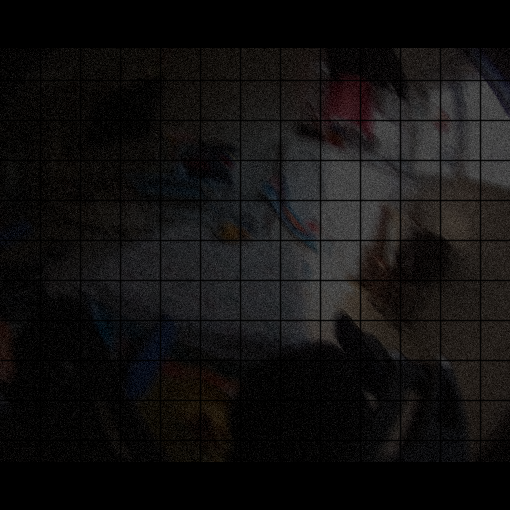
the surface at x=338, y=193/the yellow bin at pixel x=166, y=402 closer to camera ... The yellow bin at pixel x=166, y=402.
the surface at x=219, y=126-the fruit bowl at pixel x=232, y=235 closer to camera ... The fruit bowl at pixel x=232, y=235.
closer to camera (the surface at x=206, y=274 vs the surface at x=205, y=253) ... The surface at x=206, y=274.
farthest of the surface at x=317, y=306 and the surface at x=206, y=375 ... The surface at x=317, y=306.
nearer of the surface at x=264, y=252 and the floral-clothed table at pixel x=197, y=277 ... The floral-clothed table at pixel x=197, y=277.
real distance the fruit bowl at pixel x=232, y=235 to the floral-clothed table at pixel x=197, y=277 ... 26.3 centimetres.
